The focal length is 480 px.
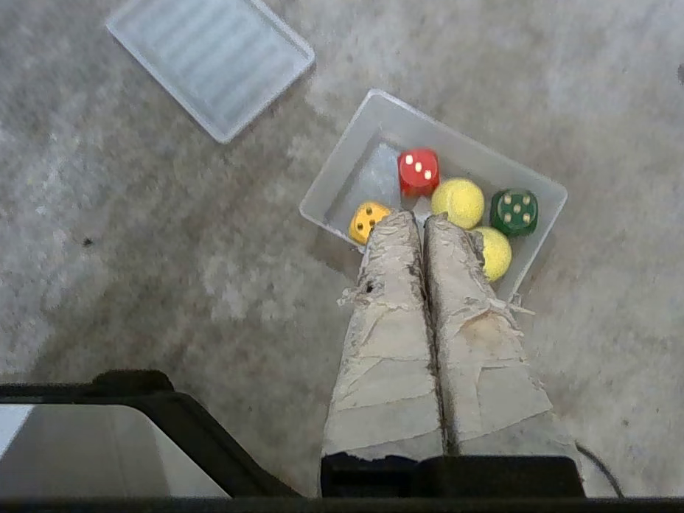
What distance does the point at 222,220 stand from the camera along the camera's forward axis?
651mm

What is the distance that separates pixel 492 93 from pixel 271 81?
30.6 cm

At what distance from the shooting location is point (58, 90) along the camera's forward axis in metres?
0.72

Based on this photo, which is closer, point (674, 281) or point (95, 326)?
point (674, 281)

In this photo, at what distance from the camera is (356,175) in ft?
2.08

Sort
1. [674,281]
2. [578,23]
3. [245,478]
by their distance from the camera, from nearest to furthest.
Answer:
[245,478] < [674,281] < [578,23]

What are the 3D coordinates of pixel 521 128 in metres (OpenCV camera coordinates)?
(0.238, -0.170, 0.612)

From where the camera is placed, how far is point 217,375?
2.042 feet

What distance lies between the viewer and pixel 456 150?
0.57 meters

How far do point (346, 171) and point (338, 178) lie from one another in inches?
0.56

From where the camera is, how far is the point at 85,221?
0.68m

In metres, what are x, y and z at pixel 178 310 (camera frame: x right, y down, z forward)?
(-0.215, 0.072, 0.642)

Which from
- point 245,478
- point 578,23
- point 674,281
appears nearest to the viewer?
point 245,478

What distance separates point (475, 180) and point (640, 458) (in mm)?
394

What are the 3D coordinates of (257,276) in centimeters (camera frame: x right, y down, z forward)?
(-11.0, 2.7, 63.3)

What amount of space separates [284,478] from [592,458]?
1.242 ft

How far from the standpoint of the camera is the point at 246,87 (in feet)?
2.21

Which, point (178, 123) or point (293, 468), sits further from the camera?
point (178, 123)

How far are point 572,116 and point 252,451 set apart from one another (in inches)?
23.63

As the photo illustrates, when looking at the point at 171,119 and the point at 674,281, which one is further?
the point at 171,119

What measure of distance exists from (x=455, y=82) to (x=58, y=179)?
57.1cm

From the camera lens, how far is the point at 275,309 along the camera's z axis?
0.62 meters

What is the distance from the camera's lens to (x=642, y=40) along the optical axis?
23.92 inches
